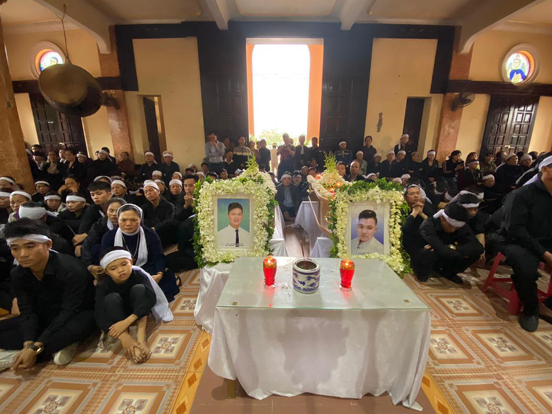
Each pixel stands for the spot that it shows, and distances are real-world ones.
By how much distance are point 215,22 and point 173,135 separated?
3.70 metres

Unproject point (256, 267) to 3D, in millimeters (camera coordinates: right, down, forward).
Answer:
(-167, 517, 2241)

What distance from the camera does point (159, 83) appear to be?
865cm

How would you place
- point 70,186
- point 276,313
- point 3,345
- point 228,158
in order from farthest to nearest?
point 228,158 → point 70,186 → point 3,345 → point 276,313

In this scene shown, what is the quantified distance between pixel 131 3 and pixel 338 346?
30.9ft

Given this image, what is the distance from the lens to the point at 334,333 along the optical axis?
71.3 inches

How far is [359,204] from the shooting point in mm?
2632

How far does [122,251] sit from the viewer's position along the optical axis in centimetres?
258

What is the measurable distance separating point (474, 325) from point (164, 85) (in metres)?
9.76

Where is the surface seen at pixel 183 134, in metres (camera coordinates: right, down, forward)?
(-3.15, -2.50, 9.06)

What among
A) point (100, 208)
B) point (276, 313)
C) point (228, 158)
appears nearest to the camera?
point (276, 313)

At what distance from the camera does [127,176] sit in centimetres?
837

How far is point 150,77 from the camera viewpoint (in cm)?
861

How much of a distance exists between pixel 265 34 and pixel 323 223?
6.97m

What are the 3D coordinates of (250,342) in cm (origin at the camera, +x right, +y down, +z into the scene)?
(-18, 94, 183)

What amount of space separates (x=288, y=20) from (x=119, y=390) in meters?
9.36

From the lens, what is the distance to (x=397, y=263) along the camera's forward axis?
2.45 m

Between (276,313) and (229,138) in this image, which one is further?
(229,138)

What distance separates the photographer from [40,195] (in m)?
5.14

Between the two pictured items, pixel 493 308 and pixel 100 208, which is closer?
pixel 493 308

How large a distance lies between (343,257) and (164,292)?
2.25 m

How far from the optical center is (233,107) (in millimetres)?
8738

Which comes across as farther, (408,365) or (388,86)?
(388,86)
